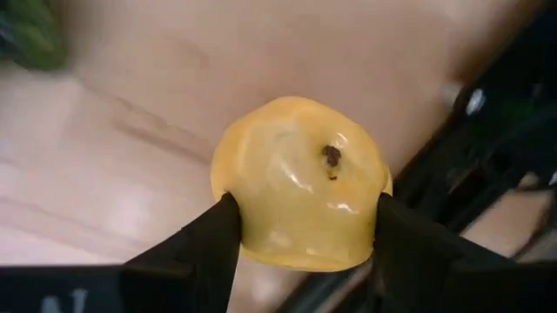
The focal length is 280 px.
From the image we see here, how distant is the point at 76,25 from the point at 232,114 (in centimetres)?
9.3

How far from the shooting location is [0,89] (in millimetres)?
154

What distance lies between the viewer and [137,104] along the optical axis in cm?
16.6

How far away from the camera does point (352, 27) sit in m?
0.16

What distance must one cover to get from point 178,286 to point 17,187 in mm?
197

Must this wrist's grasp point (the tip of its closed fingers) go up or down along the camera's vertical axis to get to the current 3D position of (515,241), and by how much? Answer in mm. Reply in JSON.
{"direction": "down", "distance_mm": 68}

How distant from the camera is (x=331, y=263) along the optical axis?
95 mm

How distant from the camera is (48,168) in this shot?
177 mm

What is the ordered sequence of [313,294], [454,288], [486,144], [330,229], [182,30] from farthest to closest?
[313,294], [486,144], [182,30], [330,229], [454,288]

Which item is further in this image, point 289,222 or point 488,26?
point 488,26

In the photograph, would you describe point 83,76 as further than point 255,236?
Yes

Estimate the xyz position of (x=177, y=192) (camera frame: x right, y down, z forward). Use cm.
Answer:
(-6.9, 2.5, 19.5)

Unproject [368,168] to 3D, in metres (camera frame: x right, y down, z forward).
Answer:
(0.031, 0.004, 0.095)

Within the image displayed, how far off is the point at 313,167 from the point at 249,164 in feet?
0.07

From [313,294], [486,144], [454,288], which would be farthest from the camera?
[313,294]

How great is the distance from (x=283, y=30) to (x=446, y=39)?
10.4cm

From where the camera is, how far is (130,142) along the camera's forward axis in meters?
0.17

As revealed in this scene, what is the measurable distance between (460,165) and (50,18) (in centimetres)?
25.2

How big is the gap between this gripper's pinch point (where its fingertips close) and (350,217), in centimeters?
2.4

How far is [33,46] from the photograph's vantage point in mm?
126

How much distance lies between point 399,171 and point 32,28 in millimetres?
230

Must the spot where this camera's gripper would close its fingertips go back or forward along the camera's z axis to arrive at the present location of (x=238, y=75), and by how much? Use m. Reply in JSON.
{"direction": "forward", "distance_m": 0.056}

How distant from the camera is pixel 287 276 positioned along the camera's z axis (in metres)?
0.25

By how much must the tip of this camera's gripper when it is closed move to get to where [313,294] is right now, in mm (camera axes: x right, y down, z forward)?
(21, 102, 136)

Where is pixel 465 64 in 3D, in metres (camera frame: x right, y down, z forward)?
(0.123, -0.061, 0.183)

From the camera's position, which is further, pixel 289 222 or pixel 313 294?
pixel 313 294

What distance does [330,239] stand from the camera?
0.300ft
